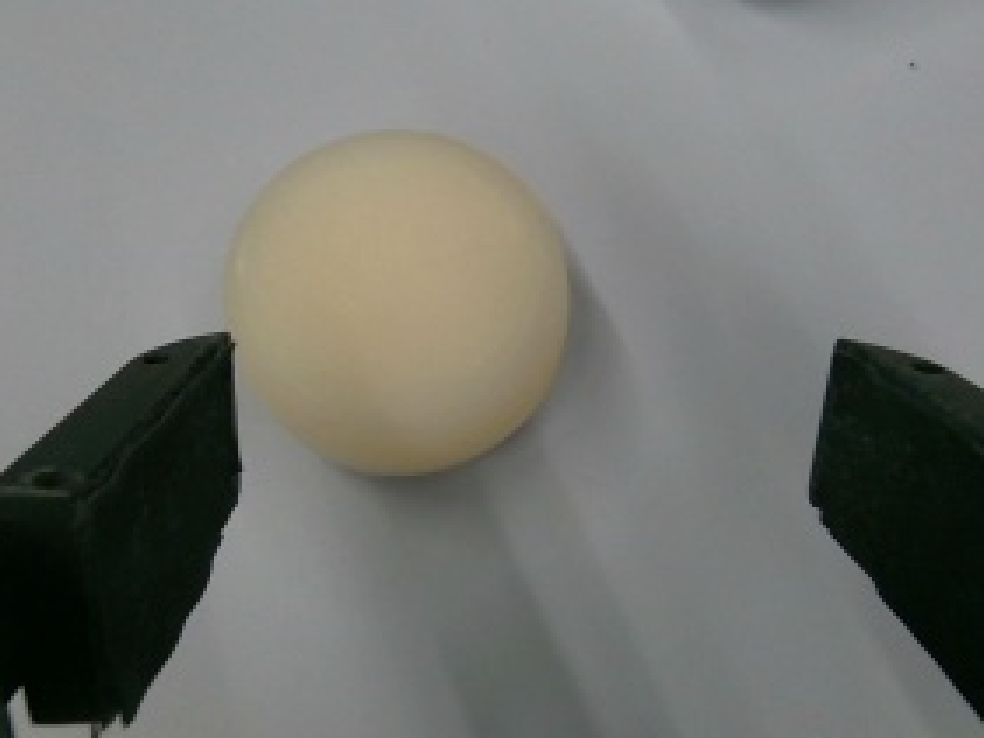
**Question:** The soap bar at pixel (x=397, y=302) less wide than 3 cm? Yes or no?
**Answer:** No.

